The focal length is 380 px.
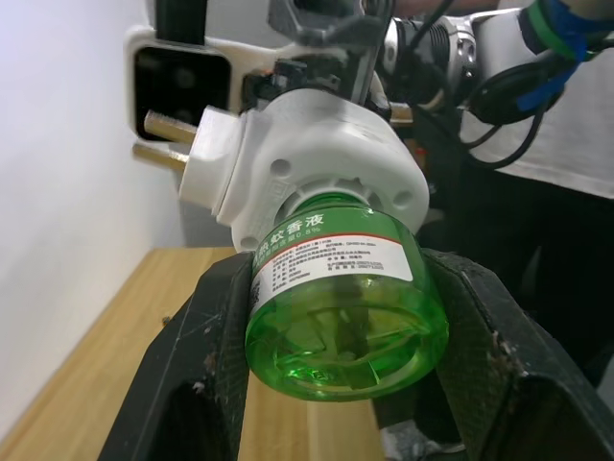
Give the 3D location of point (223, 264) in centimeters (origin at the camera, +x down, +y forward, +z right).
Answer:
(0.8, 8.3, -1.8)

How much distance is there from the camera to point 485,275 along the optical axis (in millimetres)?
73

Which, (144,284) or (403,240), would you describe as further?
(144,284)

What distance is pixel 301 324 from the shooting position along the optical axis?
0.227 feet

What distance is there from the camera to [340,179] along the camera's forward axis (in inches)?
4.09

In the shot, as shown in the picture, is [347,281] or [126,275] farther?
[126,275]

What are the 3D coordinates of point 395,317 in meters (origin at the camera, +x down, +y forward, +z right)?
(0.016, 0.069, 0.016)

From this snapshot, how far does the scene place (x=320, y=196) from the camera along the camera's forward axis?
0.102 m

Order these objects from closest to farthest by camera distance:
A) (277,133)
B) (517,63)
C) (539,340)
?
(539,340) → (277,133) → (517,63)

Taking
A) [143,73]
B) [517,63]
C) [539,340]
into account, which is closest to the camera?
[539,340]

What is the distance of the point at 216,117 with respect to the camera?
0.121 metres

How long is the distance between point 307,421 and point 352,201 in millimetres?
249

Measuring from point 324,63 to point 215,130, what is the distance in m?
0.059

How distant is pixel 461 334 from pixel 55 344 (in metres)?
0.415

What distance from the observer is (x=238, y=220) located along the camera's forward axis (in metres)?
0.113

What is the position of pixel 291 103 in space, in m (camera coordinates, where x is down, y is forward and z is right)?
(-0.039, 0.118, -0.005)

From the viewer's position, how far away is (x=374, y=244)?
0.074 meters

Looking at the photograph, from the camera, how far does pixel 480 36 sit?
24.8 centimetres

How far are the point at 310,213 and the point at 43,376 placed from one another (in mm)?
387

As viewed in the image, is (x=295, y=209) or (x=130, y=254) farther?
(x=130, y=254)

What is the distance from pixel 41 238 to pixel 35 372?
0.397 feet

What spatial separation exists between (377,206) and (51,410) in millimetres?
360

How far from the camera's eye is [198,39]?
165 mm
